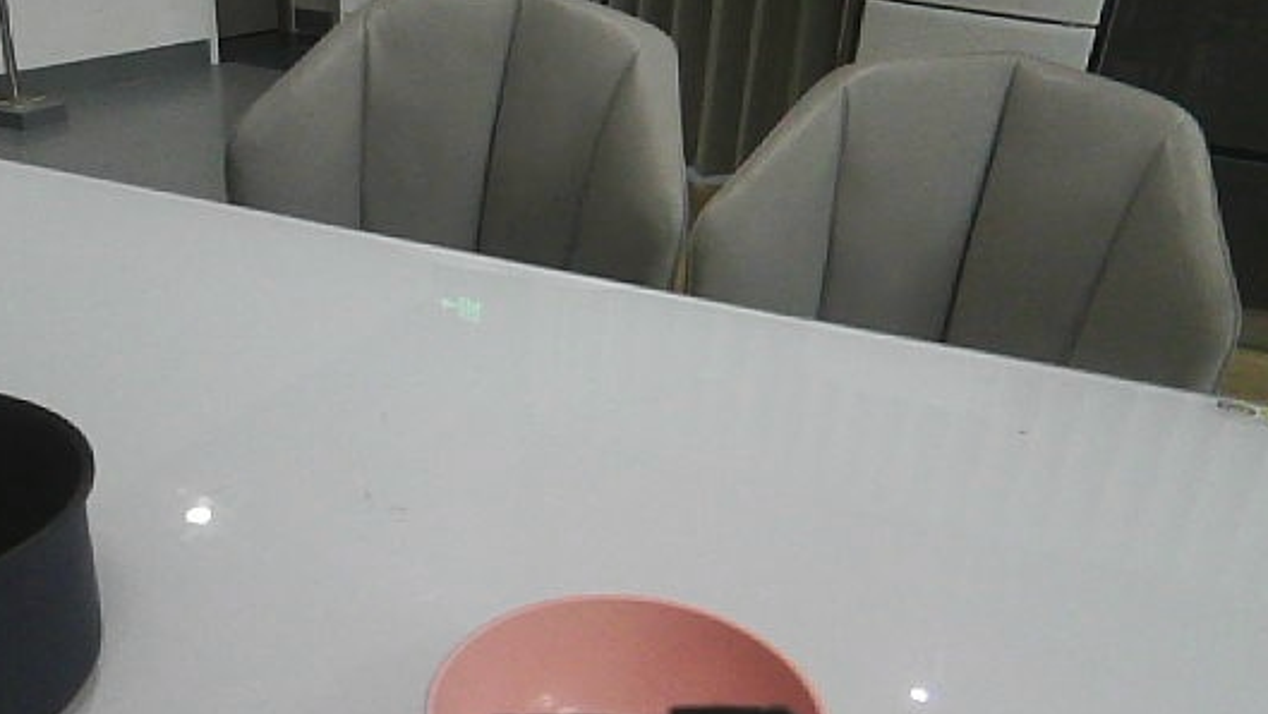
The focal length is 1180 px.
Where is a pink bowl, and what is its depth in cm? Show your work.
Pixel: (624, 657)
Opposite edges: (429, 697), (813, 692)
Span in the image = √((813 − 429)² + (697 − 692)²) = 384 px
True span ≈ 13.4 cm
Distance = focal length × true span ÷ span in the image = 1180 × 13.4 ÷ 384 = 41.2 cm
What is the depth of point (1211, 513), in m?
0.674
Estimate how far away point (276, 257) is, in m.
0.928
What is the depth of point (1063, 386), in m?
0.824
